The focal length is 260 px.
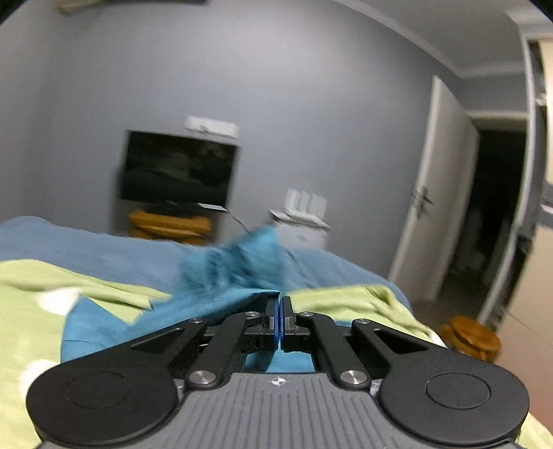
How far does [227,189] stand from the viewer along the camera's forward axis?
2.110 metres

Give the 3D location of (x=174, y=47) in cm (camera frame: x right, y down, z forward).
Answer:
(-96.0, -178.5, 169.4)

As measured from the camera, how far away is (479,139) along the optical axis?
8.532 ft

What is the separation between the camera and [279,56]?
6.430 ft

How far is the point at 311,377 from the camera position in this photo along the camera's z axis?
0.064 m

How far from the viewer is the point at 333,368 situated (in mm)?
67

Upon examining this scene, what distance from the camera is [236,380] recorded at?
6.2cm

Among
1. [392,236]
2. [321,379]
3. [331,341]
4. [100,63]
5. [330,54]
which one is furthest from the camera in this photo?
[392,236]

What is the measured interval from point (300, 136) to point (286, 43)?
1000 mm

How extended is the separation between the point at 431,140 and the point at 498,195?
2.243 meters

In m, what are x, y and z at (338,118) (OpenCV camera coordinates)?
(0.583, -1.231, 2.268)

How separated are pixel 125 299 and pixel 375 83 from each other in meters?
2.875

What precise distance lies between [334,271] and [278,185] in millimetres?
1511

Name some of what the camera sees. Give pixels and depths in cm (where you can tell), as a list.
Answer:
- jacket sleeve (194, 311)
- TV (176, 173): 193.6 cm

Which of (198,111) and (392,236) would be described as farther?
(392,236)

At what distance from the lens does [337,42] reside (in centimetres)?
201.7

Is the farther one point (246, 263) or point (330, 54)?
point (330, 54)

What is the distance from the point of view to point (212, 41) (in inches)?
69.79
